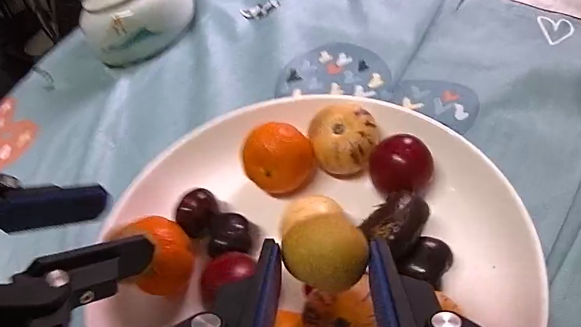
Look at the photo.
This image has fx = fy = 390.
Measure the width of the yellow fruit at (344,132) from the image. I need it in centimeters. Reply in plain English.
Looks like 4.1 centimetres.
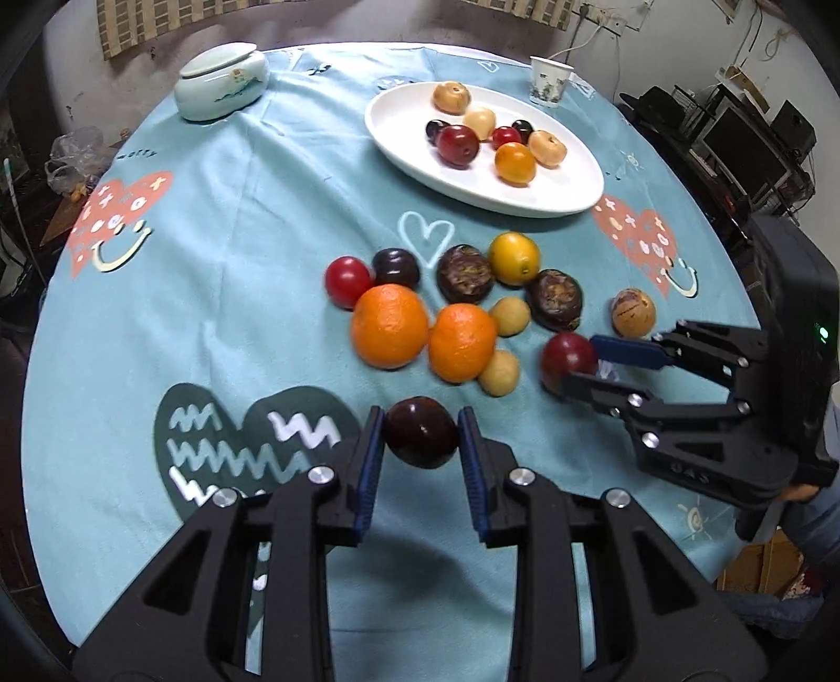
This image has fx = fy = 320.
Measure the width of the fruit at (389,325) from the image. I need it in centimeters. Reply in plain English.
Looks like 4.2 centimetres.
